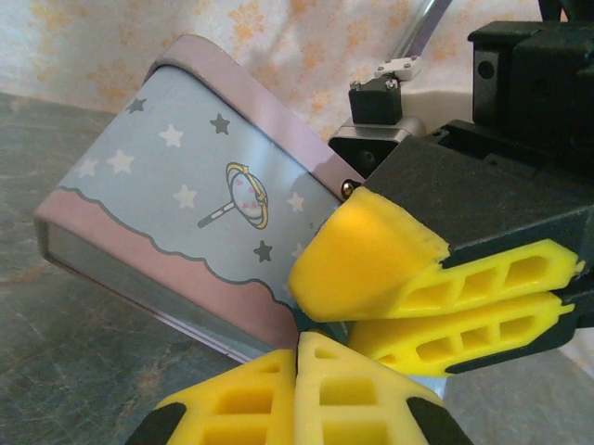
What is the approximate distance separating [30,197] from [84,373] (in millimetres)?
152

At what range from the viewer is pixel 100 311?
223mm

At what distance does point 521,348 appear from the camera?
107mm

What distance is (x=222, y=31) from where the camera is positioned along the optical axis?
0.47 m

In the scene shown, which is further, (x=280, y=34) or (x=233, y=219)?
(x=280, y=34)

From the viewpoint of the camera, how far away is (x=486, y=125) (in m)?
0.13

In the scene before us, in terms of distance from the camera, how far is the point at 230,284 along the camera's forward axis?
0.11 meters

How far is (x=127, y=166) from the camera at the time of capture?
0.316 ft

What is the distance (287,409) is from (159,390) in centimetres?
17.0

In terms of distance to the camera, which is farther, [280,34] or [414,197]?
[280,34]

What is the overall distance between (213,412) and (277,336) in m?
0.05

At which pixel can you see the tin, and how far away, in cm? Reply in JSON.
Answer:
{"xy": [185, 184], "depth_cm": 10.3}

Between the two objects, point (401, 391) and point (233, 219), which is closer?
point (401, 391)

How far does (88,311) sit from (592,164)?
0.25 meters

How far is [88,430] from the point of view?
0.561ft

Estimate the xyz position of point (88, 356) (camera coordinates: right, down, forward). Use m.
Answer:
(-0.112, 0.073, 0.198)

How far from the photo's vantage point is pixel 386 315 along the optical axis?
0.09 metres

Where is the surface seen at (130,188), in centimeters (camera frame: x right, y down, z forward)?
(-4.3, -0.9, 9.6)
